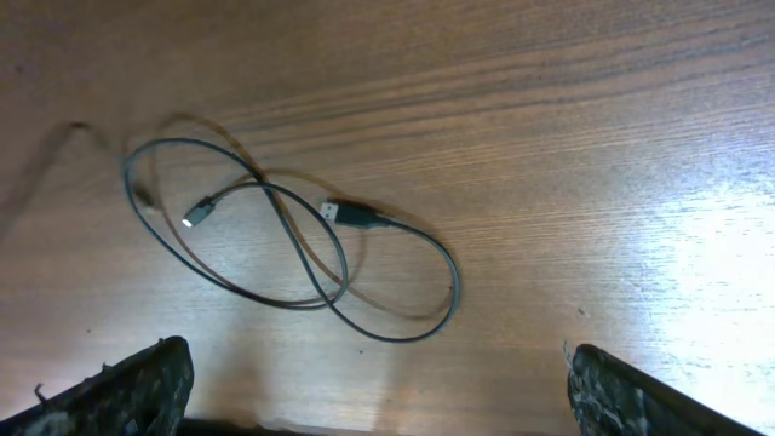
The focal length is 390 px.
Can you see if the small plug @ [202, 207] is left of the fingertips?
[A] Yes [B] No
[A]
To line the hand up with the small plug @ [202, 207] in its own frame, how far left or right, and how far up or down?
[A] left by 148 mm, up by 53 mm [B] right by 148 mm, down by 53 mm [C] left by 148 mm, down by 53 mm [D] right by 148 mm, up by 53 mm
[C]
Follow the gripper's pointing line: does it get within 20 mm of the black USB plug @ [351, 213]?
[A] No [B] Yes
[A]
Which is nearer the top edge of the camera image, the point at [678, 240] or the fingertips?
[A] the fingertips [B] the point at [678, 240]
[B]
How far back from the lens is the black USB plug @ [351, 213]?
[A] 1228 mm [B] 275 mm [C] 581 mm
[B]
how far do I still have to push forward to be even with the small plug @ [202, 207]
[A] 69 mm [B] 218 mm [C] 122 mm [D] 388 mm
[B]
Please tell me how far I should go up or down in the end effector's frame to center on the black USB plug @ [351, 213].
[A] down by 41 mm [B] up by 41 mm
[A]
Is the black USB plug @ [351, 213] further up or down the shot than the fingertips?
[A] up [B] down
[A]
